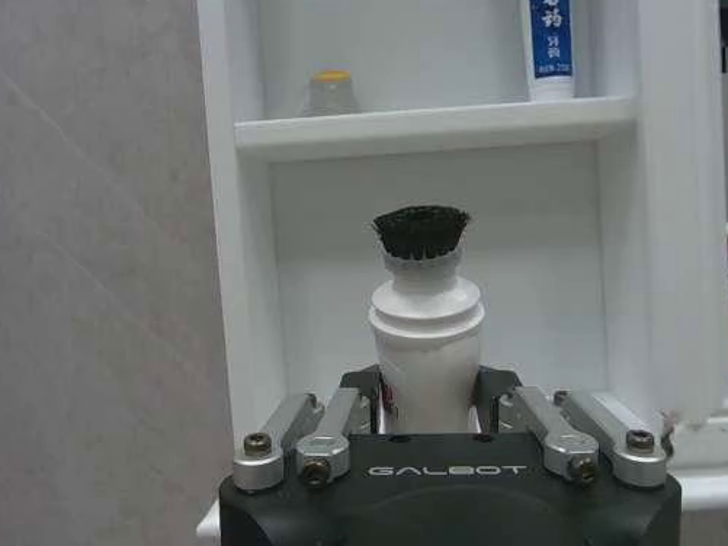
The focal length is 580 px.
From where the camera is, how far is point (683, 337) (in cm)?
34.5

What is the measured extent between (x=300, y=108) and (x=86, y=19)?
19.7 cm

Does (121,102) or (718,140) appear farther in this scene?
(121,102)

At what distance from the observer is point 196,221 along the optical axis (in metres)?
0.49

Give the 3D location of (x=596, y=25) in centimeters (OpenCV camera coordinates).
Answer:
(17.6, -18.8, 41.4)

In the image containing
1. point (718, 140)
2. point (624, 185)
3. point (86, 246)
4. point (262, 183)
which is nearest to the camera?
point (718, 140)

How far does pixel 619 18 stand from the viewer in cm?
36.6

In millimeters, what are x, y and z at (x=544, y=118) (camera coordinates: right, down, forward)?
(118, -101, 363)

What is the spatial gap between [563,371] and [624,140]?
19.3 cm

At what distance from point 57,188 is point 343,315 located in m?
0.27

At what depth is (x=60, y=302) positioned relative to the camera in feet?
1.65

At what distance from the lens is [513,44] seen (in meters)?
0.45

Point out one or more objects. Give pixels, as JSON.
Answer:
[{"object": "upright white brush-topped bottle", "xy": [425, 334]}]

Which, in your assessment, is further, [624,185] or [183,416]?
[183,416]

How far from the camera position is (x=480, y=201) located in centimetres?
46.1

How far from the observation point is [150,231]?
0.49 m

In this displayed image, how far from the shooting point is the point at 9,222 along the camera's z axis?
0.50 metres

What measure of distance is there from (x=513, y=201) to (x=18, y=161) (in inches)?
16.58
